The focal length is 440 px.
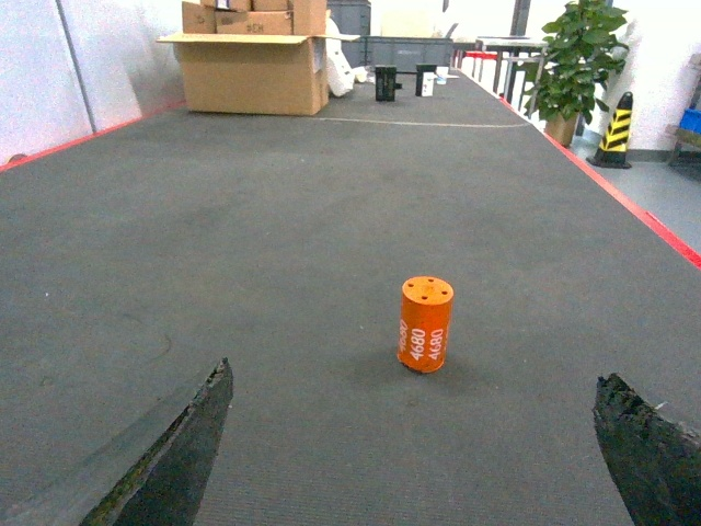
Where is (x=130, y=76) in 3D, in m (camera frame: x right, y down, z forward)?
(-0.752, -0.652, 1.417)

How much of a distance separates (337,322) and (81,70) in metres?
1.224

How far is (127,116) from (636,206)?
147.3 cm

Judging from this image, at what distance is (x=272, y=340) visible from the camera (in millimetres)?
444

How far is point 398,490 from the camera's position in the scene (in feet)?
1.003

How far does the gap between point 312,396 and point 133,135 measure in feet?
3.755

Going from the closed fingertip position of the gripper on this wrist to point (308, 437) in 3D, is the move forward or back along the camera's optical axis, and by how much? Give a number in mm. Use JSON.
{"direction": "forward", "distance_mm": 240}

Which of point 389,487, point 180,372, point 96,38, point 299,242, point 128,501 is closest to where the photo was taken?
point 128,501

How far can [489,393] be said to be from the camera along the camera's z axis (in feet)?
1.260

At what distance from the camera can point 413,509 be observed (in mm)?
294

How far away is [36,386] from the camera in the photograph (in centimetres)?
38.4

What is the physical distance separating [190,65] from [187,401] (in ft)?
5.382

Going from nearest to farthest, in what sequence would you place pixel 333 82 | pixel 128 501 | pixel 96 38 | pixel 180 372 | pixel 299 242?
1. pixel 128 501
2. pixel 180 372
3. pixel 299 242
4. pixel 96 38
5. pixel 333 82

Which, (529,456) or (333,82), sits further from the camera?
(333,82)

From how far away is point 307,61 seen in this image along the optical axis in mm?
1410

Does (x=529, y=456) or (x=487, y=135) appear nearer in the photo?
(x=529, y=456)

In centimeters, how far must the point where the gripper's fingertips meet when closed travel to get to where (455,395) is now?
30.5

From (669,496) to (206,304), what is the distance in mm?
483

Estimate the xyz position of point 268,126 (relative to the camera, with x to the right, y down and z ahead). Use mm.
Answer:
(-277, -454, 1337)

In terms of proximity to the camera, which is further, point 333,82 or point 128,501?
point 333,82

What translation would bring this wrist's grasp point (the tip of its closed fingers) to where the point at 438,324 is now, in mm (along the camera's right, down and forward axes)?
(62, 23, 279)

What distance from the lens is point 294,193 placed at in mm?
829

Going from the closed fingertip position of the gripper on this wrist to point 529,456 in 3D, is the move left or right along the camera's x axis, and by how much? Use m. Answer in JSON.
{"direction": "right", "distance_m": 0.123}

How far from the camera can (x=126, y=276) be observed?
55.0 cm

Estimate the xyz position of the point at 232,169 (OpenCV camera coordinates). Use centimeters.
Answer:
(-27.7, -22.9, 95.2)

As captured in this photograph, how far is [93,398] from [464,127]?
1.296m

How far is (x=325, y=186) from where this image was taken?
864 millimetres
